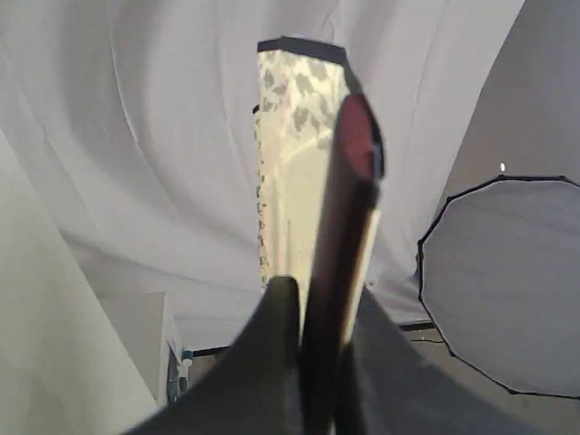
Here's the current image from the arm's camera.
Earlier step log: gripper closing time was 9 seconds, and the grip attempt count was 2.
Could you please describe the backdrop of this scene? The scene is set in front of a pale, softly creased fabric curtain.
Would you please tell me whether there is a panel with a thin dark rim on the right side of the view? Yes, there is a pale panel with a thin dark rim on the right.
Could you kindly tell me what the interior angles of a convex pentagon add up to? The interior angles of a convex pentagon add up to 540 degrees.
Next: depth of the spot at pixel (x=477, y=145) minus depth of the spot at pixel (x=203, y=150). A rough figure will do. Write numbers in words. Seventy-four centimetres.
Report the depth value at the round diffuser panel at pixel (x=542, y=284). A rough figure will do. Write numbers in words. Two hundred sixteen centimetres.
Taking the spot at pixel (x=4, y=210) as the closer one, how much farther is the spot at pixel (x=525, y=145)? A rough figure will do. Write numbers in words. One hundred ninety-two centimetres.
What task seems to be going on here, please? The gripper seems to be holding or handling a dark, elongated object, though the exact task isn't clear.
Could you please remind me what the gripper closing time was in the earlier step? 9 seconds
